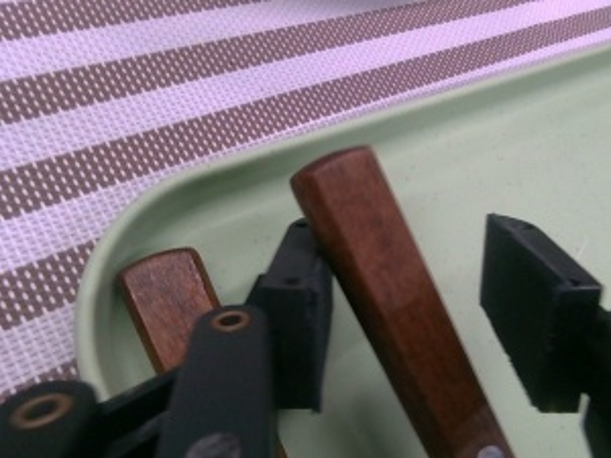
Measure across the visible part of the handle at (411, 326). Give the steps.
True size ≈ 1.4 cm
Endpoints: (373, 346), (444, 311)
Size in the image = √((444 - 373)² + (346 - 311)²) = 79 px
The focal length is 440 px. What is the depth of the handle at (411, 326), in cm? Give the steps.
Depth = focal length × true size / size in the image = 440 × 1.4 / 79 = 7.8 cm
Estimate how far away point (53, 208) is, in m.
0.098
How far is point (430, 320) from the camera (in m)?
0.078
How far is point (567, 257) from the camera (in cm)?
7.9
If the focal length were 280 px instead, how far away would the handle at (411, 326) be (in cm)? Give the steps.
Depth = focal length × true size / size in the image = 280 × 1.4 / 79 = 5.0 cm
